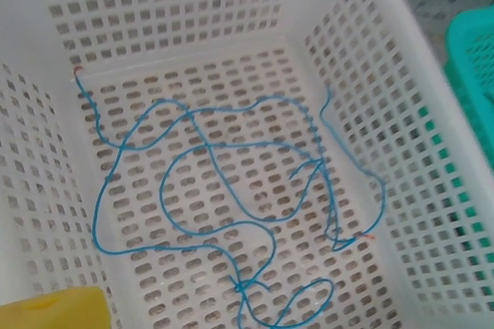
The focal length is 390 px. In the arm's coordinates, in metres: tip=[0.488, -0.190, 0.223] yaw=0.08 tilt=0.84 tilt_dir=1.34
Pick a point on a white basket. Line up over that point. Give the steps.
White basket: at (226, 13)
Going straight down, the gripper lands at: (213, 304)
Offset right in the image: about -0.009 m, ignoring height (the point only appears right of the landing spot because of the viewpoint)
Offset up in the image: about 0.210 m
Image right, in the arm's axes = (cos(yaw), sin(yaw)) = (cos(0.08), sin(0.08)) = (0.997, 0.080)
Image up, in the arm's axes = (-sin(yaw), cos(yaw)) = (-0.080, 0.997)
Move = offset right * image right + offset up * image up = -0.009 * (0.997, 0.080) + 0.210 * (-0.080, 0.997) = (-0.026, 0.209) m
Target = tip + move = (0.488, -0.190) + (-0.026, 0.209) = (0.462, 0.019) m
Length of the move = sqrt((-0.026)^2 + 0.209^2) = 0.211 m
Already lined up (within 0.02 m)? 0.211 >= 0.02, so no
